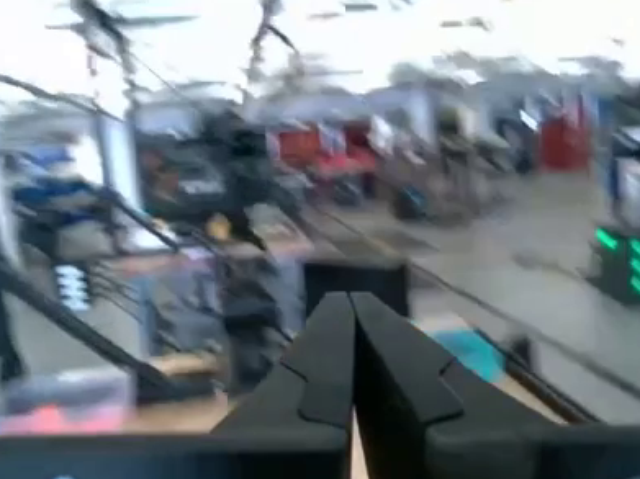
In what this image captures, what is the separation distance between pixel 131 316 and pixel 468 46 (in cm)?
395.2

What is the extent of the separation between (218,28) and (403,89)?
1.74m

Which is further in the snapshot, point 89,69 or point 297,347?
point 89,69

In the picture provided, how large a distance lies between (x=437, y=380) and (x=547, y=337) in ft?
11.05

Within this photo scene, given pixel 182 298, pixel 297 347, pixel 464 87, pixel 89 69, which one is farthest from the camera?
pixel 464 87

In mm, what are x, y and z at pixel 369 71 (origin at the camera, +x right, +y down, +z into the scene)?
(441, -1523, 4766)

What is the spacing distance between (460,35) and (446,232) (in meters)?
1.86

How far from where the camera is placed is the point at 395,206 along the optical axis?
16.810ft

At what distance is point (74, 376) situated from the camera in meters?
0.77

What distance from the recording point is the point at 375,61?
4.73 m

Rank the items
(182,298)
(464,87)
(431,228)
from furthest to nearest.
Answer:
1. (431,228)
2. (464,87)
3. (182,298)

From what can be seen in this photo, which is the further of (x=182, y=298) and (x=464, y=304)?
(x=464, y=304)

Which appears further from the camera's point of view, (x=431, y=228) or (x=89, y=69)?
(x=431, y=228)

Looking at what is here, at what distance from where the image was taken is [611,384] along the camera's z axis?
255.0 centimetres

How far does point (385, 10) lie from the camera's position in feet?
15.21

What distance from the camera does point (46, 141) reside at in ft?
12.08

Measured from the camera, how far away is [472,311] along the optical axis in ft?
11.72

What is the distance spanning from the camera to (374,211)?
5.12 meters

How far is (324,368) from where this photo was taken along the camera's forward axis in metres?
0.07

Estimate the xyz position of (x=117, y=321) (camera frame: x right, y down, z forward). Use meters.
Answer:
(-0.800, 0.322, 2.059)

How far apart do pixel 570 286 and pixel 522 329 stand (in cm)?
92.1

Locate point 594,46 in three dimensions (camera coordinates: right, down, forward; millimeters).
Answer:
(2269, -1595, 4380)

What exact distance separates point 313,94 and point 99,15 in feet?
6.20
